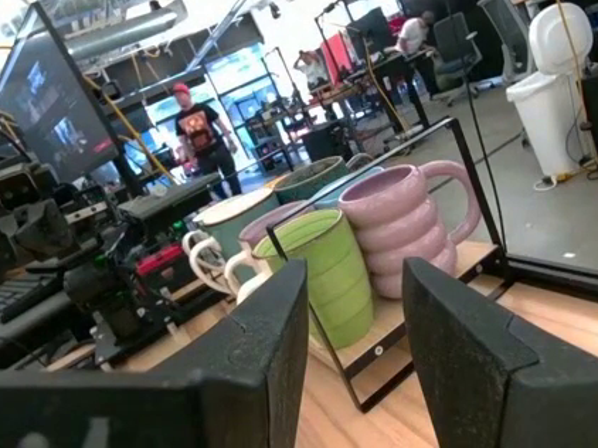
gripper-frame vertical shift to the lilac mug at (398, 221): 4.1 in down.
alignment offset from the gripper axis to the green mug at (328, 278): 0.1 in left, 5.4 in down.
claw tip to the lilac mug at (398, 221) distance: 11.5 in.
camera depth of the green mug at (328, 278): 14.5 in.
